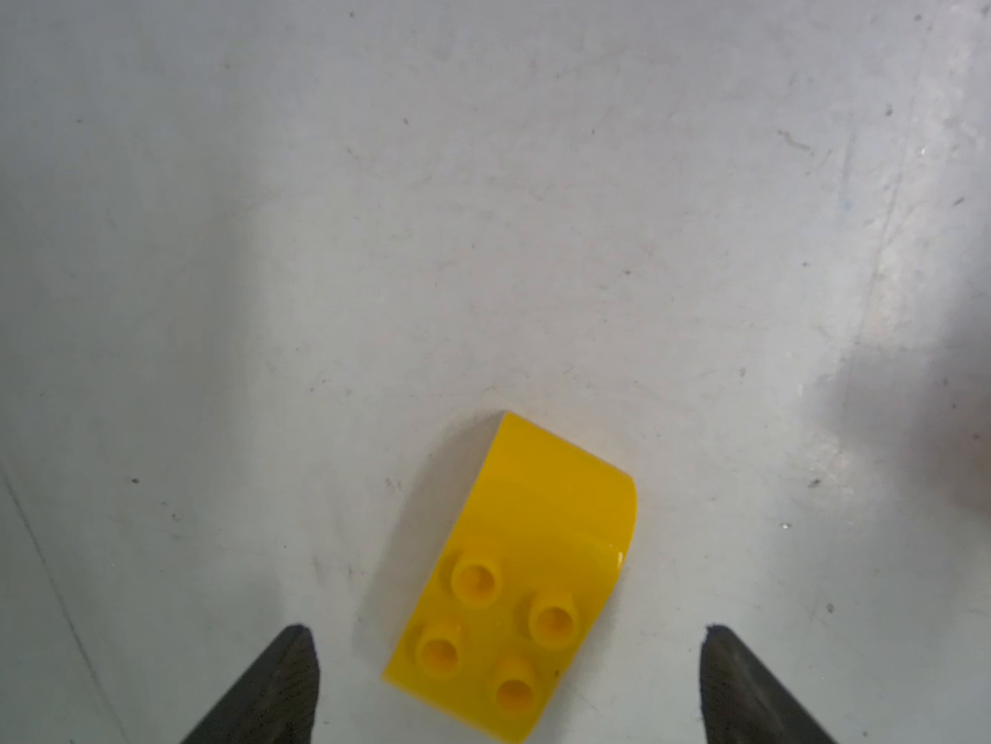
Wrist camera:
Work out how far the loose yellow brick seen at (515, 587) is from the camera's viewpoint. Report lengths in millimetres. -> 95 mm
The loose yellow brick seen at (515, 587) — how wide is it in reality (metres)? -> 0.030 m
